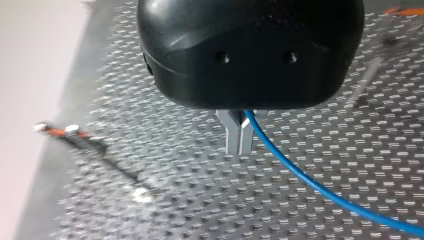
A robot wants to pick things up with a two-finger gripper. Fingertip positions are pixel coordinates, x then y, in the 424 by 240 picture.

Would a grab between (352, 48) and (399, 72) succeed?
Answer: Yes

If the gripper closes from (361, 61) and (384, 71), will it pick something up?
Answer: Yes

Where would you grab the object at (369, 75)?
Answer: [[361, 54], [390, 67]]

